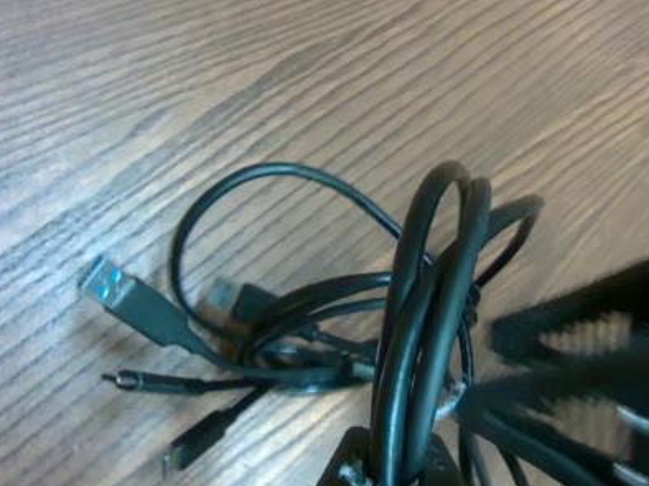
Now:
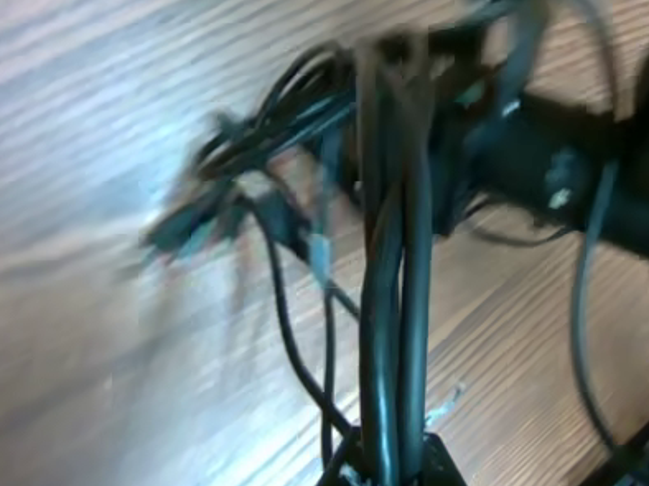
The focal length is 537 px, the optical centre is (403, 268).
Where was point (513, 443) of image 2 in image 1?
out of view
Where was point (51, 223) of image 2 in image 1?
out of view
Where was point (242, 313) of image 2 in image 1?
out of view
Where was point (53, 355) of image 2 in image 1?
out of view
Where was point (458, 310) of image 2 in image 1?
out of view
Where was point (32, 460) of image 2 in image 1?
out of view
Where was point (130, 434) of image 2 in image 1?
out of view
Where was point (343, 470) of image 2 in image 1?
on the gripper
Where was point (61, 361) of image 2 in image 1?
out of view
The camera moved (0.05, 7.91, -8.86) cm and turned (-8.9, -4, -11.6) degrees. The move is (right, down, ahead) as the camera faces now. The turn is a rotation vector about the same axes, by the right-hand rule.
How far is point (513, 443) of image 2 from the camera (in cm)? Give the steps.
Same point in image 1: out of view, so can't triangulate
Depth by eye ≈ 43.3 cm
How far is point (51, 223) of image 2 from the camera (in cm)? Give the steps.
Same point in image 1: out of view, so can't triangulate
Depth by eye ≈ 28.1 cm
